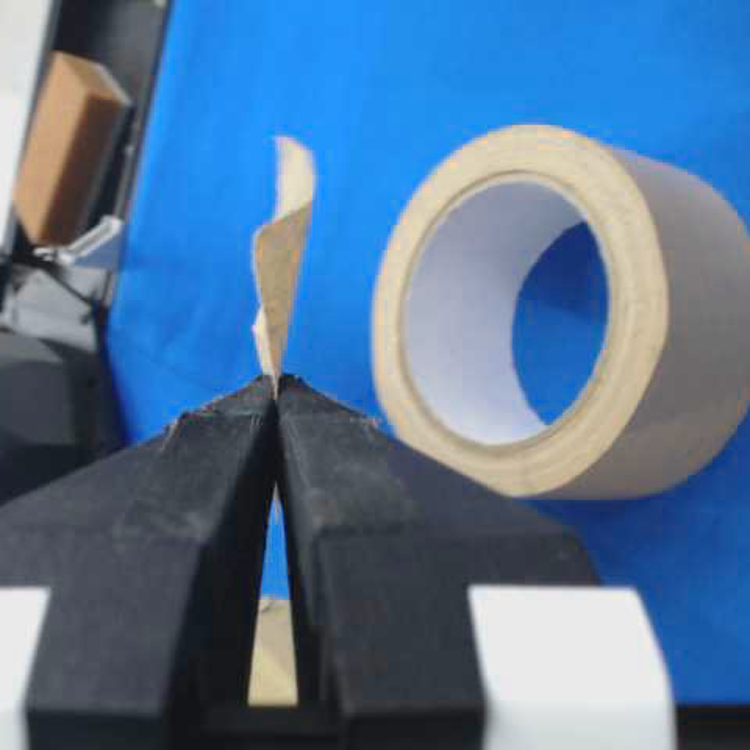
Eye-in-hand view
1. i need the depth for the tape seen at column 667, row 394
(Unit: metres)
around 0.245 metres
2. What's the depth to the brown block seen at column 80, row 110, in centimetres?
around 58.1 centimetres
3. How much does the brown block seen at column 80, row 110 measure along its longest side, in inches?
around 4.6 inches
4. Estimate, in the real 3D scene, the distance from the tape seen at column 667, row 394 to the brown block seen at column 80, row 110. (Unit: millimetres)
around 427 millimetres
